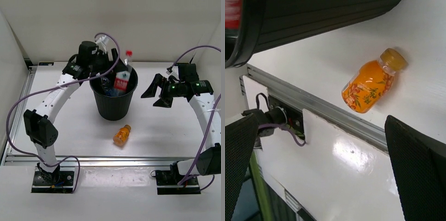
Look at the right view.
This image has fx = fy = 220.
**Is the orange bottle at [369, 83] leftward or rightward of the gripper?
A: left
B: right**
B: right

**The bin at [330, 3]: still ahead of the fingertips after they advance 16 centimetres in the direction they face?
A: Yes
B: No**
B: No

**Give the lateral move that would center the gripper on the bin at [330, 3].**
right by 0.6 centimetres

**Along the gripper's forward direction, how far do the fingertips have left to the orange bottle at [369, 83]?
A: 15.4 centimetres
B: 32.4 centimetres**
A: 15.4 centimetres

